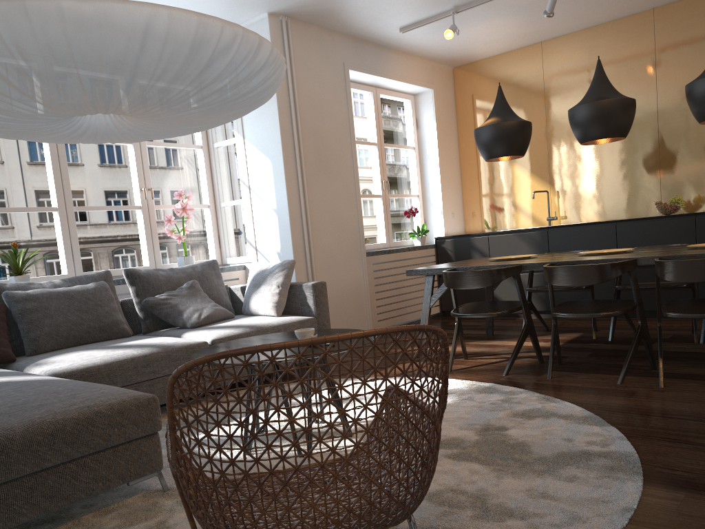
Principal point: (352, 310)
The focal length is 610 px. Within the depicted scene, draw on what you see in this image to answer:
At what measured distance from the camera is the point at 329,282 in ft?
17.7

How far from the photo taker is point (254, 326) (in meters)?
4.07

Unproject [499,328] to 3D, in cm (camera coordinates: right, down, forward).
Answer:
(135, 17, 560)

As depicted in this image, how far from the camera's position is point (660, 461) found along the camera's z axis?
7.40ft

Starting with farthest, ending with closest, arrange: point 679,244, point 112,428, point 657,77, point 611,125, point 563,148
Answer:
1. point 563,148
2. point 657,77
3. point 679,244
4. point 611,125
5. point 112,428

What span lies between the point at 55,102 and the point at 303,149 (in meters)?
3.29

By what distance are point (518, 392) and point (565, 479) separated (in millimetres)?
1200

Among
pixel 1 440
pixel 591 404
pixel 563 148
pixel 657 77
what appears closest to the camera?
pixel 1 440

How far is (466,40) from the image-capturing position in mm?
6050

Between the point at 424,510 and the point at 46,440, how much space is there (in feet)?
4.19

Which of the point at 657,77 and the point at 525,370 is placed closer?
the point at 525,370

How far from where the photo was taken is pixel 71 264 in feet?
15.1

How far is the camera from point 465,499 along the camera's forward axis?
81.8 inches

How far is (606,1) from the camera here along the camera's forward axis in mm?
5332

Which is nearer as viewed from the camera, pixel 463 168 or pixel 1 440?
pixel 1 440

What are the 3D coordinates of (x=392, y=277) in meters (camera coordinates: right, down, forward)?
(0.40, -0.33, 6.09)

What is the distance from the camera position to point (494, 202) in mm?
6900

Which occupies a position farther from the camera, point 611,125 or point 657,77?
point 657,77

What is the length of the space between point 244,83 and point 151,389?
75.0 inches

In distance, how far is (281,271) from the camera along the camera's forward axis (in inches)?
177

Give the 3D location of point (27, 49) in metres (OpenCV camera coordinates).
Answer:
(-0.91, -0.73, 1.71)

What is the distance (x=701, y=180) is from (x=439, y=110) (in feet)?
8.98

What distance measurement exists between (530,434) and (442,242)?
416 centimetres
